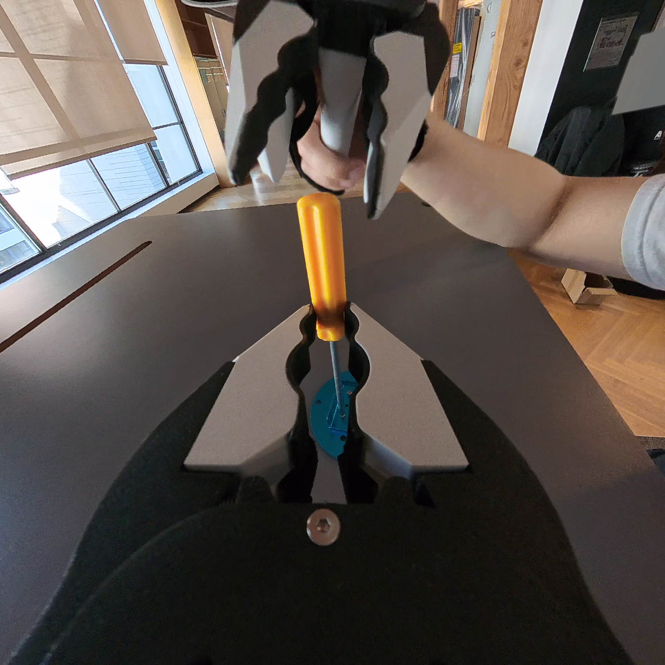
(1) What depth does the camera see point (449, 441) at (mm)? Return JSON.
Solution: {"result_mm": 69}
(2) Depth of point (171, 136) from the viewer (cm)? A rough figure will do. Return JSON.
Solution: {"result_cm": 497}
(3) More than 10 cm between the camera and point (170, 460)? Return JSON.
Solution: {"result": false}
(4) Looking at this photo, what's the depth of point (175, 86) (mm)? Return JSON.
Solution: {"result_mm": 4826}
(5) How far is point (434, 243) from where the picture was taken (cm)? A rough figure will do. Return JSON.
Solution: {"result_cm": 39}
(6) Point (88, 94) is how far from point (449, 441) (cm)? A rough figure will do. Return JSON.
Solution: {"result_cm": 525}
